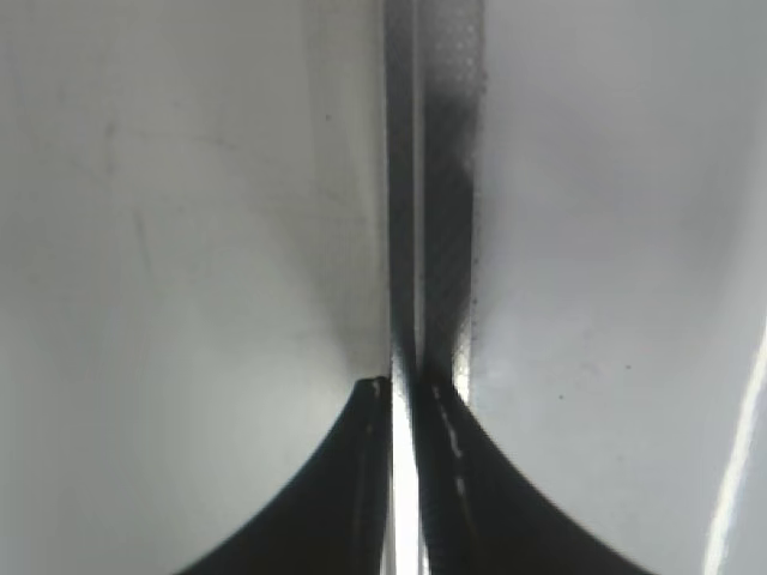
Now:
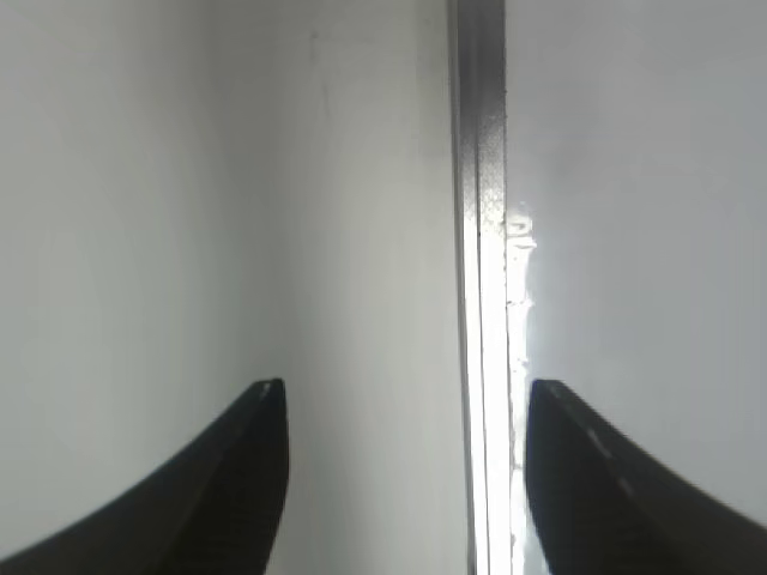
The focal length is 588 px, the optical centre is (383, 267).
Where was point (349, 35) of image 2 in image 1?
[163, 118]
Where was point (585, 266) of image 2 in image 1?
[605, 520]
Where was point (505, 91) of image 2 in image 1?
[480, 241]
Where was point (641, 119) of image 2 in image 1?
[729, 297]
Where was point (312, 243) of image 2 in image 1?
[119, 479]
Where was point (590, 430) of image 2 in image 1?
on the gripper
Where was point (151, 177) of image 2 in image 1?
out of view
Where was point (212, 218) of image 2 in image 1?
out of view
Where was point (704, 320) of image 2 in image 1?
out of view
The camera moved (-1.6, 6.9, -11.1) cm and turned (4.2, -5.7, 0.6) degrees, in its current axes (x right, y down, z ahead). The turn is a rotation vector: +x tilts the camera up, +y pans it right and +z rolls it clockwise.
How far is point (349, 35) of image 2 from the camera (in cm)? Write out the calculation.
In image 1: (163, 118)
Lens distortion: small
Corrected for the turn = (163, 118) rotated by (-4.2, 5.7, -0.6) degrees = (229, 169)
Parallax in y = 169 - 35 = 134 px
Pixels from centre = 169 - 267 = -98 px
Depth = (focal length * move down - pixels from centre * move ahead) / parallax = (588 * 6.9 - (-98) * (-11.1)) / 134 = (4057.2 - 1087.8) / 134 = 2969.4 / 134 = 22.2 cm
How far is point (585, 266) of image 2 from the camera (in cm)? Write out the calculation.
In image 1: (605, 520)
Lens distortion: small
Corrected for the turn = (605, 520) rotated by (-4.2, 5.7, -0.6) degrees = (688, 583)
Parallax in y = 583 - 266 = 317 px
Pixels from centre = 583 - 267 = 316 px
Depth = (focal length * move down - pixels from centre * move ahead) / parallax = (588 * 6.9 - 316 * (-11.1)) / 317 = (4057.2 - (-3507.6)) / 317 = 7564.8 / 317 = 23.9 cm
